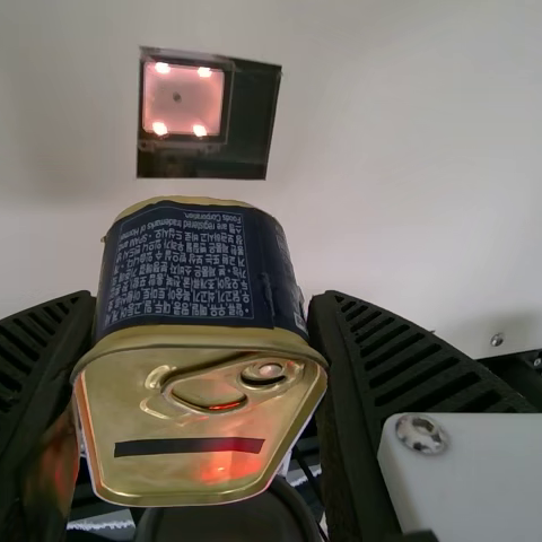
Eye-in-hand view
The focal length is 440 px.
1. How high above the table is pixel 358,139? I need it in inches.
0.0 inches
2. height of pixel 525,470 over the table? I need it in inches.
7.7 inches
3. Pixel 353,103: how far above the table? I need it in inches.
0.0 inches
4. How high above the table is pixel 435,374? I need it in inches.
6.7 inches
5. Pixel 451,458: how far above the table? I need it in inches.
7.5 inches
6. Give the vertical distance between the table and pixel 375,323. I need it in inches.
5.9 inches
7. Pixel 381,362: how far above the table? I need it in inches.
6.4 inches
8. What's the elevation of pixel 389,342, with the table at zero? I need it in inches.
6.2 inches
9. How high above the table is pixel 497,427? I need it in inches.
7.4 inches
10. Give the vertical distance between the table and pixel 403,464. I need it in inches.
7.4 inches
